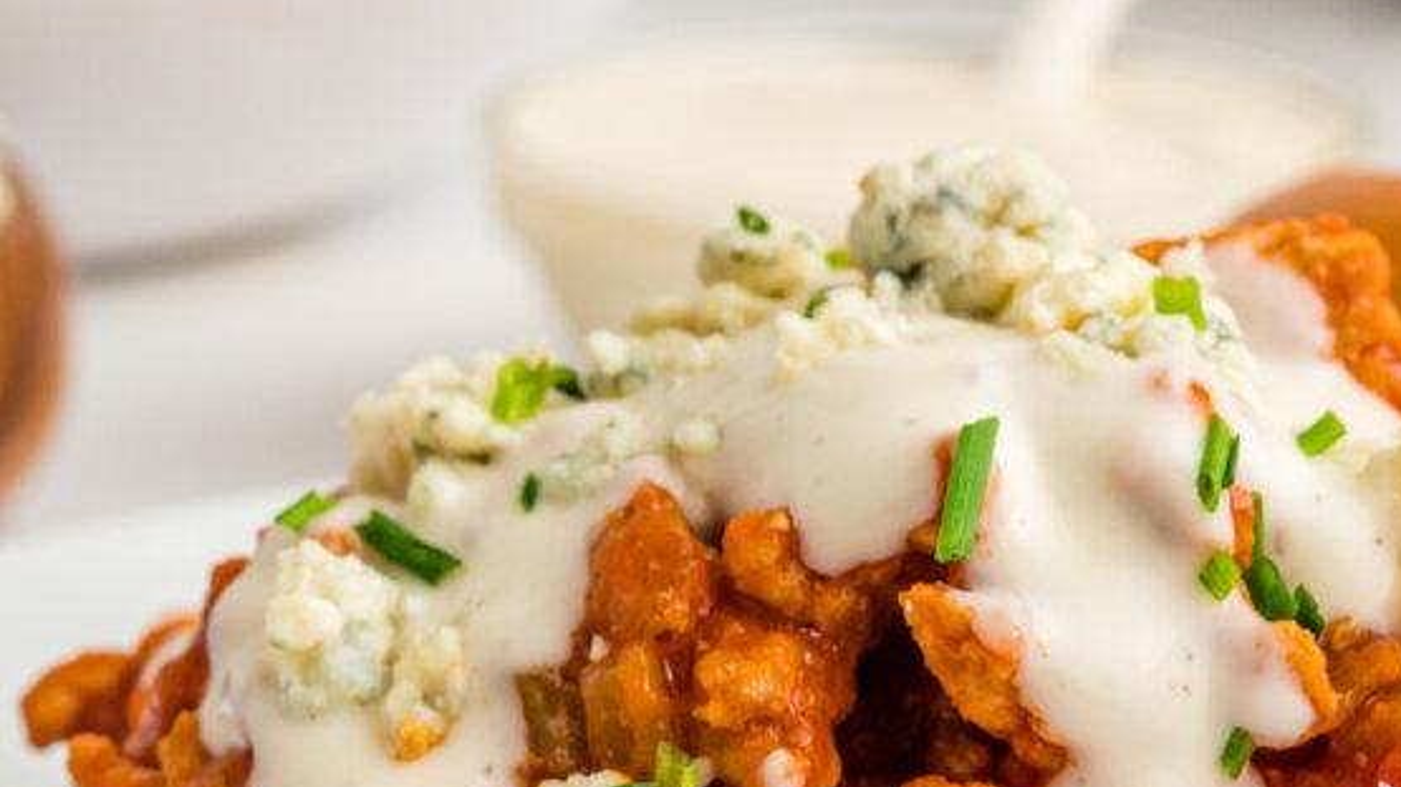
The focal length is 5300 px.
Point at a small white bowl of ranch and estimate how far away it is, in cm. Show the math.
Position in the image: (864, 107)
Endpoints: (493, 170), (1361, 107)
Apparent size = sqrt((1361 - 493)^2 + (170 - 107)^2) = 870 px
Real size: about 11.3 cm
Distance from the camera = focal length * real size / apparent size = 5300 * 11.3 / 870 = 68.8 cm
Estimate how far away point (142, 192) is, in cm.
71.4
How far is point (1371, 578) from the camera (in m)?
0.448
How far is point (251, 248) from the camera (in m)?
0.752
